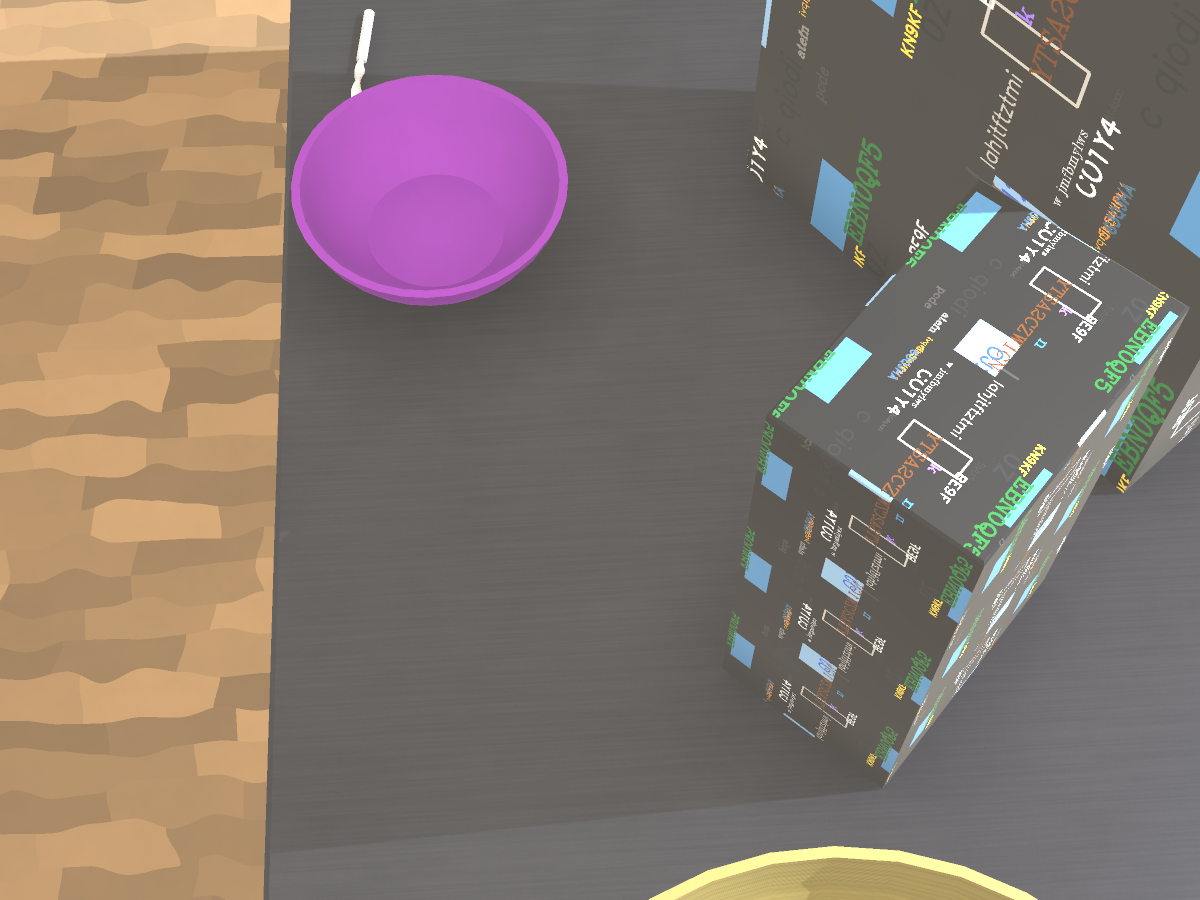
Q1. Determine whether the box near <935, 473> is positioned farther from the camera than the bowl near <429, 189>. True or false?
A1. False

Q2. Please give distance of the bowl near <429, 189> from the box near <935, 473>. Round it.
A2. 29 cm

Q3. The point at <1139, 303> is how far from the camera? Round it.
A3. 44 cm

Q4. Depth to the point at <844, 239>, please. Round it.
A4. 64 cm

Q5. what's the real distance the point at <332, 773> to the point at <571, 619>
Round it.
A5. 9 cm

Q6. Which of the point at <812, 131> or the point at <890, 692> is the shorter distance from the camera?
A6. The point at <890, 692>

Q7. quick q: the point at <278, 182> under 80 cm from the cam? True or false?
A7. False

Q8. what's the real distance the point at <812, 131> to the point at <890, 692>
Round it.
A8. 21 cm

